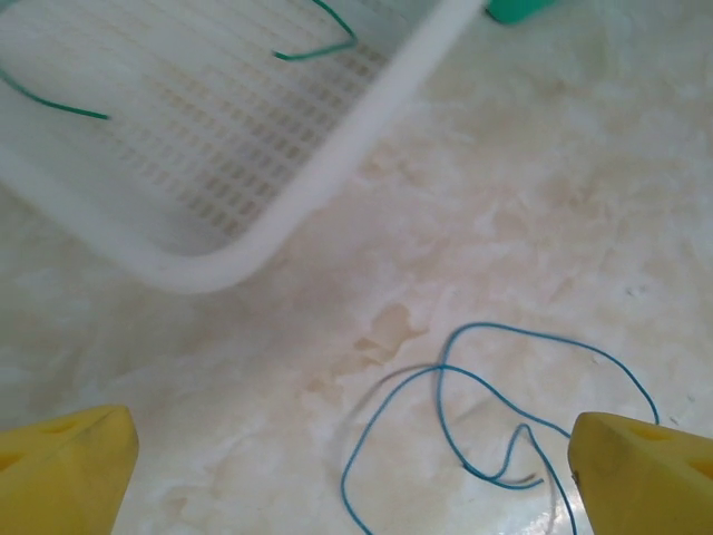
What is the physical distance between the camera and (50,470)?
0.229 feet

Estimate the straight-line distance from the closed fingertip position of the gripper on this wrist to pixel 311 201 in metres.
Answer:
0.099

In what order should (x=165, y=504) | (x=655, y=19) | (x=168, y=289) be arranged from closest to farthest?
1. (x=168, y=289)
2. (x=165, y=504)
3. (x=655, y=19)

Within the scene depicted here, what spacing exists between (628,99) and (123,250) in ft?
1.128

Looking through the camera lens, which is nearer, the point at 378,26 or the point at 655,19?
the point at 378,26

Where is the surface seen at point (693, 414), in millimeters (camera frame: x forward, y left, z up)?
(255, -203, -84)

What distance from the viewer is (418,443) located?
9.66 inches

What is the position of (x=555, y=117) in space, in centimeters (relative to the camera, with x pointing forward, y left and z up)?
(30.6, -14.5, 10.8)

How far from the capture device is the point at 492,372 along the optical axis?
25.8 centimetres

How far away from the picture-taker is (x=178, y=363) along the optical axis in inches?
9.92

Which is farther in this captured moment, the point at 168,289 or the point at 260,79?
the point at 260,79

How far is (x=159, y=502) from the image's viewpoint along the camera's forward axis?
9.15 inches

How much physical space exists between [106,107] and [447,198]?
0.232 meters

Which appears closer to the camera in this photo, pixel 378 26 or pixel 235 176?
pixel 235 176

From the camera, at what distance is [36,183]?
0.543 feet

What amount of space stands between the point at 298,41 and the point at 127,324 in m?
0.220

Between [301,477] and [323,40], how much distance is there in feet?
0.931

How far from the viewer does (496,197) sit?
28.8 cm

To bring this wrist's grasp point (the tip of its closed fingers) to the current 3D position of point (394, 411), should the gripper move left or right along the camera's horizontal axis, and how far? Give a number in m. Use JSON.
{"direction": "right", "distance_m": 0.025}

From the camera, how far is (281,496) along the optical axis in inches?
9.27

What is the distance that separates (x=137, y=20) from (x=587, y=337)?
368 mm

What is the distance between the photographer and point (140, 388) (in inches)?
9.74

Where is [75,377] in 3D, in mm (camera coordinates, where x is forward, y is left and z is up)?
(248, 156, -60)

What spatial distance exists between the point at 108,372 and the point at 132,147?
14.1 cm

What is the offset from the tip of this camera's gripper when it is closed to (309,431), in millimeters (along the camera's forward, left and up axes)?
(151, 23, -56)

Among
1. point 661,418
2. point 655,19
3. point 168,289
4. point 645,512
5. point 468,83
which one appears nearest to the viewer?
point 645,512

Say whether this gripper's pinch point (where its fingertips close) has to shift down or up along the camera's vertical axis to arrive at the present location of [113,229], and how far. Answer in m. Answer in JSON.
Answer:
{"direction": "up", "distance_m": 0.050}
